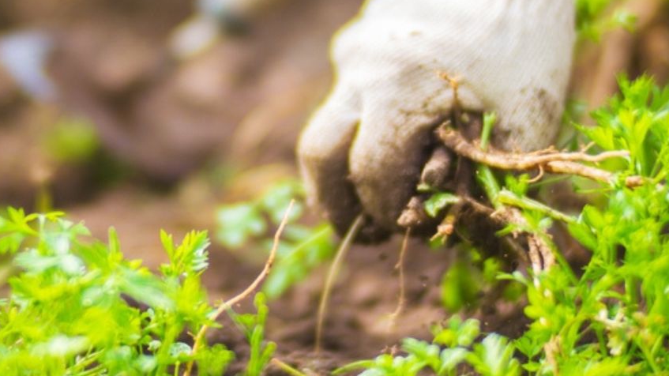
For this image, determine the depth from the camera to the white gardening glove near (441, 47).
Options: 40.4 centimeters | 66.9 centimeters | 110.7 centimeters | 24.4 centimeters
66.9 centimeters
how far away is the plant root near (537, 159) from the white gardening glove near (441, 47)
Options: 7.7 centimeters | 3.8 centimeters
7.7 centimeters
